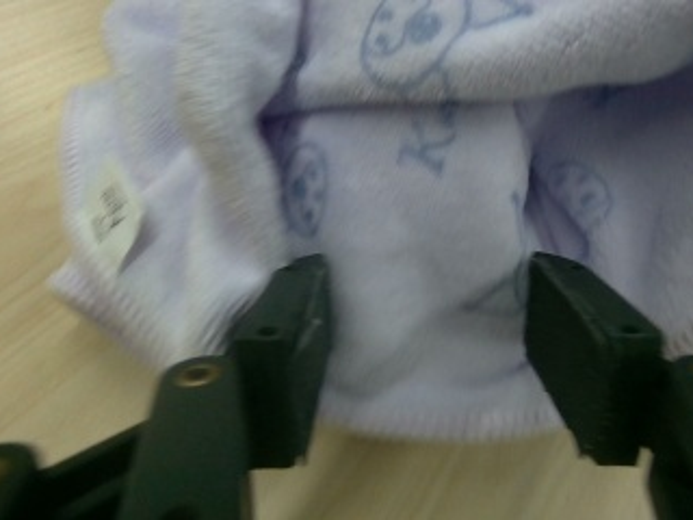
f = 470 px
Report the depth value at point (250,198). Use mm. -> 97mm
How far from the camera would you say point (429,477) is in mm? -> 141mm
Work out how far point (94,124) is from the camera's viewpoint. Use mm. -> 149mm
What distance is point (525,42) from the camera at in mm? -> 80mm
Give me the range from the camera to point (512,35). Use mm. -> 81mm
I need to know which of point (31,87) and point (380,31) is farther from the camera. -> point (31,87)
